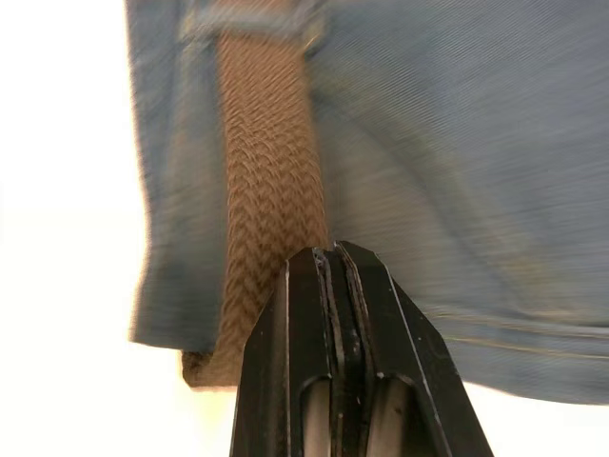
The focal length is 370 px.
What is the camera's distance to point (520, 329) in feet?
0.380

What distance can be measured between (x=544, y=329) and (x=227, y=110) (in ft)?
0.391

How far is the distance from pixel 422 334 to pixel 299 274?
0.025m

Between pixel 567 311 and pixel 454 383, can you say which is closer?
pixel 454 383

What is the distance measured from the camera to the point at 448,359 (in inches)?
2.38

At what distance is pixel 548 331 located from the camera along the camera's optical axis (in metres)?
0.114

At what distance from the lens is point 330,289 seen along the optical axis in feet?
0.230

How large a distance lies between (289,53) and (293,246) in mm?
72

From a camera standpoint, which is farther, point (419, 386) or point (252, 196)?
point (252, 196)

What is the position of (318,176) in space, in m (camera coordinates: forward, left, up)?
(0.105, -0.004, 0.014)

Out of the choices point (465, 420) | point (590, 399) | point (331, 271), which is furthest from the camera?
point (590, 399)

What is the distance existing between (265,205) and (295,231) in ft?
0.034

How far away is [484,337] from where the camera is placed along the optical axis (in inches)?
4.57

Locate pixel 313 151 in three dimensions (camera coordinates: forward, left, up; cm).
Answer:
(10.8, -0.3, 2.1)

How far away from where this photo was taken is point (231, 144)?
0.104 metres

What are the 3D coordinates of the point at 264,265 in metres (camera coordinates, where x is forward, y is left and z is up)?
(0.089, 0.009, -0.010)

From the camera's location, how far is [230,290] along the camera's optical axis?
87 mm

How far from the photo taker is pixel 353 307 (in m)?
0.067

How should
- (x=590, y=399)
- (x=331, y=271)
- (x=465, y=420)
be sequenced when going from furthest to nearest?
(x=590, y=399) → (x=331, y=271) → (x=465, y=420)

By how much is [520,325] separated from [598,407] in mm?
28

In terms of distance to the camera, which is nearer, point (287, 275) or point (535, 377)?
point (287, 275)

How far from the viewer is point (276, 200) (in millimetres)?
96
